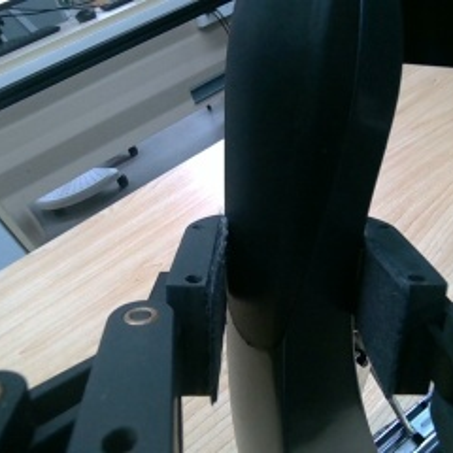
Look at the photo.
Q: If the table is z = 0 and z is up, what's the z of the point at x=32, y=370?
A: It's 0.000 meters up.
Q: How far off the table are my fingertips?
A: I'd estimate 0.175 meters.
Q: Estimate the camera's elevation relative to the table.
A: It's 0.248 meters up.
